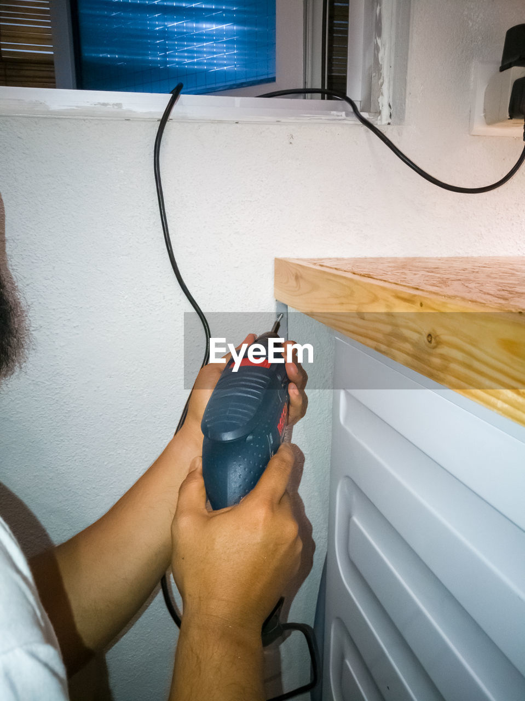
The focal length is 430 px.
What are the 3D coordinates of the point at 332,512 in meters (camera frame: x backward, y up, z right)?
(-0.63, -0.24, 0.10)

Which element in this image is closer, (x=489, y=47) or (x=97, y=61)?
(x=489, y=47)

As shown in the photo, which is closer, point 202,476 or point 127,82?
point 202,476

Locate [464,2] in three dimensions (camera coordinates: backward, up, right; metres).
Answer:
(-0.63, 0.51, 0.29)

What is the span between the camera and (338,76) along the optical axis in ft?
2.50

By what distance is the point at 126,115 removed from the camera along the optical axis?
0.56 m

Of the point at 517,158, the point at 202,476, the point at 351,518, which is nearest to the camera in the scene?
the point at 202,476

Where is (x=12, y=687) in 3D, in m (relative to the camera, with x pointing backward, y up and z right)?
(-0.24, -0.19, -0.14)

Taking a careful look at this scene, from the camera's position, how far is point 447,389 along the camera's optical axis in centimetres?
36

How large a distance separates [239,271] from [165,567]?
43 centimetres

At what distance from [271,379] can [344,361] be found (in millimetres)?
142

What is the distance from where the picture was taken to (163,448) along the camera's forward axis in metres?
0.68

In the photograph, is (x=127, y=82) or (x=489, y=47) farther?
(x=127, y=82)

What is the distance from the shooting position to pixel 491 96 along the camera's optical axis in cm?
64

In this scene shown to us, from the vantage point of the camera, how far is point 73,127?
556 mm

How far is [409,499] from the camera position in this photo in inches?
16.4

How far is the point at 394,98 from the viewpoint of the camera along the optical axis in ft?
2.10

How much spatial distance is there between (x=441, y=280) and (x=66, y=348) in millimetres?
505

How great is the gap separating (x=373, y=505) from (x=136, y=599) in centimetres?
33

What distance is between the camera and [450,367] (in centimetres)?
27

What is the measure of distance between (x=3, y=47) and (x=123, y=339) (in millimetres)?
1445

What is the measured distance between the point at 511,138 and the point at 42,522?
0.95m

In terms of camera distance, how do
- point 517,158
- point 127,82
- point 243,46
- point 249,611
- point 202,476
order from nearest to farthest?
1. point 249,611
2. point 202,476
3. point 517,158
4. point 243,46
5. point 127,82
